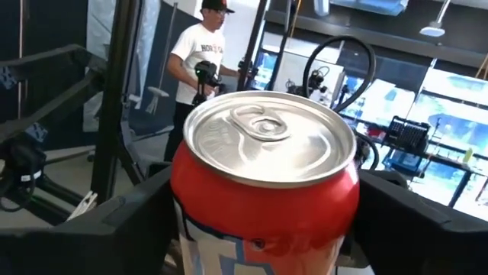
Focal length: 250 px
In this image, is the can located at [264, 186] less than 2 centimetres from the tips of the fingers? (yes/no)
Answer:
No.
